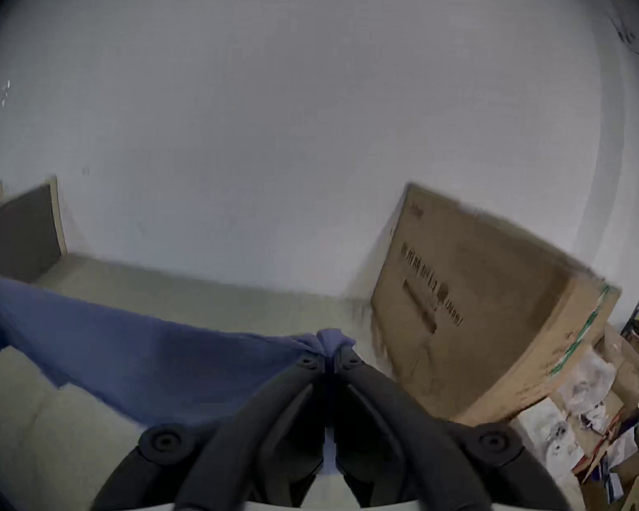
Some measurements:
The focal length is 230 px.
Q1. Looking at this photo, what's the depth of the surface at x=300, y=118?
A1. 24.1 inches

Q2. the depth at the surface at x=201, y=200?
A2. 27.4 inches

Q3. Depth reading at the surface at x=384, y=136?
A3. 25.5 inches

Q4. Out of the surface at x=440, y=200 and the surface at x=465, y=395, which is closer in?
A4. the surface at x=465, y=395

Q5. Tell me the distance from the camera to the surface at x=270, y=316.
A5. 28.0 inches

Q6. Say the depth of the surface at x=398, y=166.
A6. 27.2 inches

